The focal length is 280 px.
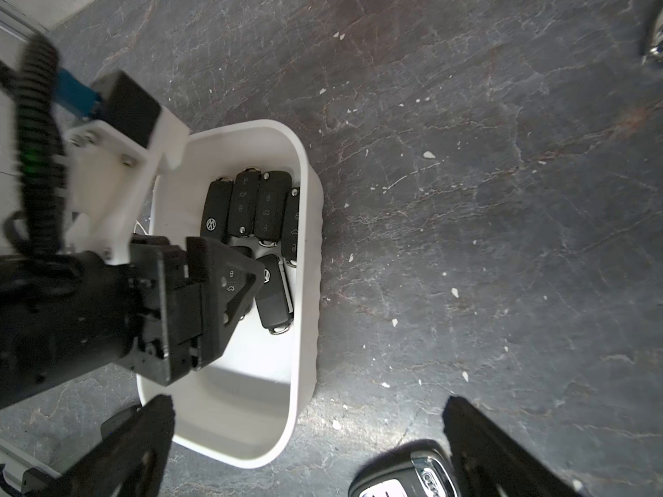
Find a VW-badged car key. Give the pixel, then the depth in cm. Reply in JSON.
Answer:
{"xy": [273, 297], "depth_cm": 25.0}

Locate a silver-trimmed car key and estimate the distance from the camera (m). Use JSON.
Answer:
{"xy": [403, 476], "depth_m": 0.206}

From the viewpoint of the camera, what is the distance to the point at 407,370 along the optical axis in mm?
225

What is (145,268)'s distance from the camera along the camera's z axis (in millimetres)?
129

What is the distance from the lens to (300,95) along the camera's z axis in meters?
0.284

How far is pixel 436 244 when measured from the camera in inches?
8.92

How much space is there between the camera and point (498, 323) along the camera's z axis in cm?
20.8

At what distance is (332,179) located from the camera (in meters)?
0.262

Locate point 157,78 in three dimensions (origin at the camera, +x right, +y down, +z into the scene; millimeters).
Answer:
(-242, -220, 370)

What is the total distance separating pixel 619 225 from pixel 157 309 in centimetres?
27.7

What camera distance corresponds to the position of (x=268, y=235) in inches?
10.17

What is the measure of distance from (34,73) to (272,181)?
0.176 meters

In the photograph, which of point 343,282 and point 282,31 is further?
point 282,31

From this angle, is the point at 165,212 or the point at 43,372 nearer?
the point at 43,372

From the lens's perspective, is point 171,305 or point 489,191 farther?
point 489,191

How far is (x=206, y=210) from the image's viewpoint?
287 mm

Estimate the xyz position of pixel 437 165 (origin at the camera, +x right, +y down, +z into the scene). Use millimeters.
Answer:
(85, -63, 232)

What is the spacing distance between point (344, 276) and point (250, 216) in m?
0.106

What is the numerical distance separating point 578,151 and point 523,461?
0.692 ft
